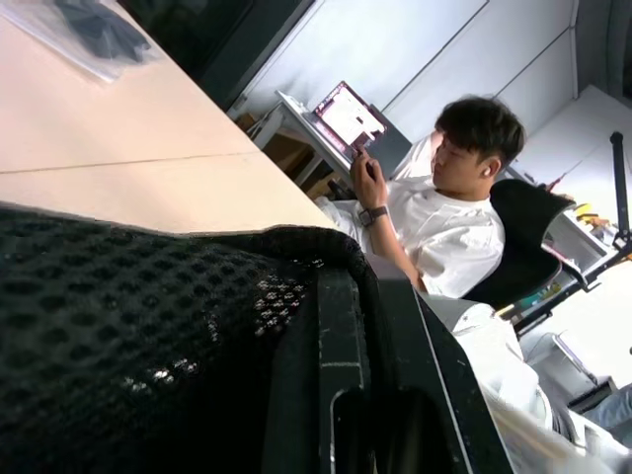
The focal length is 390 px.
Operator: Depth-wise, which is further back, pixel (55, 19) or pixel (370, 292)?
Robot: For pixel (55, 19) versus pixel (370, 292), the deeper object is pixel (55, 19).
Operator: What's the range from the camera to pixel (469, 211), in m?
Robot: The depth of pixel (469, 211) is 0.968 meters.
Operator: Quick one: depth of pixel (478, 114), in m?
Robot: From where the picture was taken, pixel (478, 114) is about 0.945 meters away.
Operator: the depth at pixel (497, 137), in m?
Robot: Seen from the camera, pixel (497, 137) lies at a depth of 0.938 meters.
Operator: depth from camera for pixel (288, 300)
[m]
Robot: Relative to the camera, pixel (288, 300) sits at a depth of 0.089 meters.
